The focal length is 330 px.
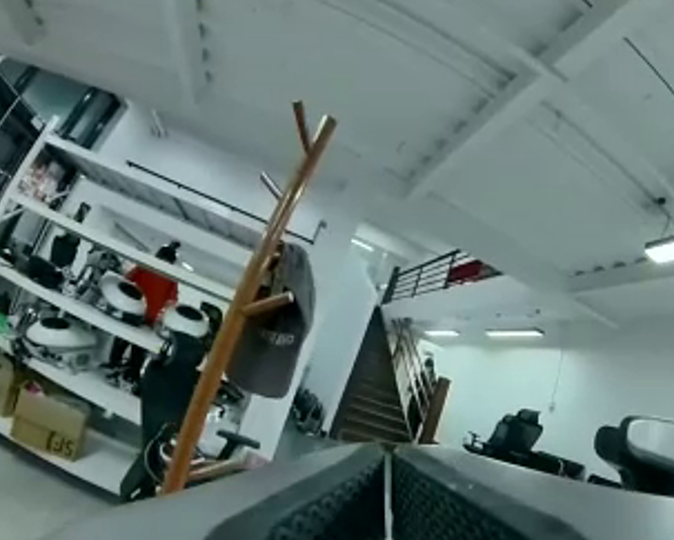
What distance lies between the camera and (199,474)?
1.595 feet

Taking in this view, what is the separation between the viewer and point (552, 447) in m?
3.462

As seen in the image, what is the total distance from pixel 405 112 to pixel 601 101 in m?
1.177

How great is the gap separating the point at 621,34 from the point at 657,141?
2.731 feet

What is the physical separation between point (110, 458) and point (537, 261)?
3.910 m

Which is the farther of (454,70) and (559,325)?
(559,325)

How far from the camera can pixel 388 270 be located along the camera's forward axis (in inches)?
276.25

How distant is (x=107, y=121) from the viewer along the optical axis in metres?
6.489

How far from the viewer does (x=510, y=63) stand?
4.655 feet

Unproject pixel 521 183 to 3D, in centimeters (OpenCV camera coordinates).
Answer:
(132.2, -64.5, 218.6)

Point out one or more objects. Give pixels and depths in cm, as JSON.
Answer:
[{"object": "coat stand", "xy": [210, 378], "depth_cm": 50.8}]

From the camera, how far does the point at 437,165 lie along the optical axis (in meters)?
2.182

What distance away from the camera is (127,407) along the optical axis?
1711 mm

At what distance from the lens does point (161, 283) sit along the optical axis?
284.3 centimetres

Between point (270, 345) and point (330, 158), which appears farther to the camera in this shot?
point (330, 158)

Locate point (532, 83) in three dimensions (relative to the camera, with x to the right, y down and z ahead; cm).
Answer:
(87.8, -88.0, 129.0)

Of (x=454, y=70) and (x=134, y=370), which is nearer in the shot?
(x=454, y=70)

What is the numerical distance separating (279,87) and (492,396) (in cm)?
510.6
